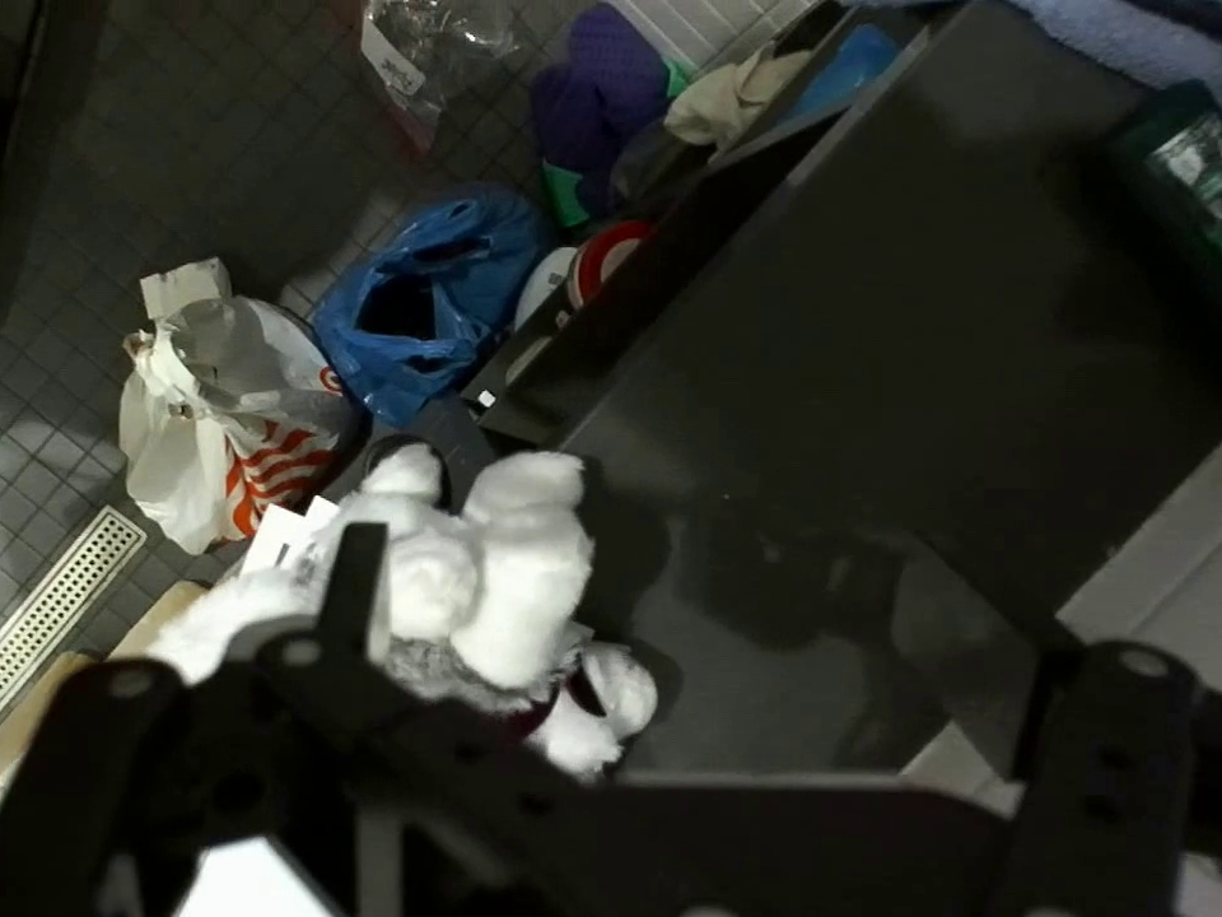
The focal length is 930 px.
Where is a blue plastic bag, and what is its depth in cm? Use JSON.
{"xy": [415, 310], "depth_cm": 113.6}
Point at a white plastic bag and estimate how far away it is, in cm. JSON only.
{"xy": [234, 409], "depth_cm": 101.8}
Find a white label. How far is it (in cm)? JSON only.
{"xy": [404, 78], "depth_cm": 118.2}
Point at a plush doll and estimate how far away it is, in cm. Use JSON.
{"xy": [489, 564], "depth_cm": 29.1}
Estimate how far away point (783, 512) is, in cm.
38.7
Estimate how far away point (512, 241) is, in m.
1.071
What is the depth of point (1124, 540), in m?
0.402
